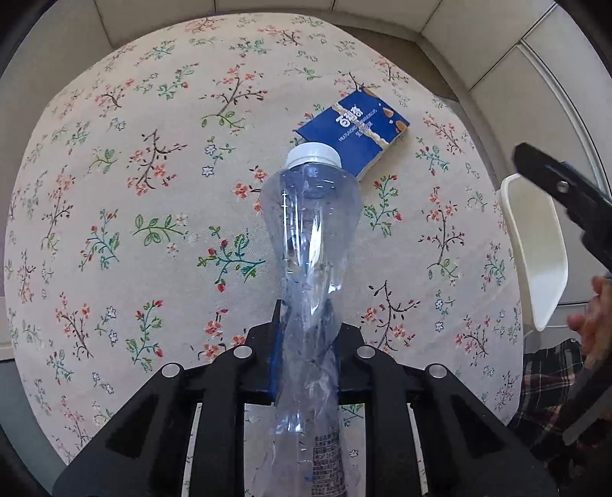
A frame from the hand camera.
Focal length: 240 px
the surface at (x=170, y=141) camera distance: 5.9 in.
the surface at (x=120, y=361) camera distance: 4.6 in.
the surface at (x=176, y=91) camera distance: 6.0 in.
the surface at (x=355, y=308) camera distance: 6.1 in.
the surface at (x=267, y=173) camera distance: 6.3 in.
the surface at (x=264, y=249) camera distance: 6.0 in.
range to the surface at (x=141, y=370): 4.7 in.
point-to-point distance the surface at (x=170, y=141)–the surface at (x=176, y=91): 2.3 in.
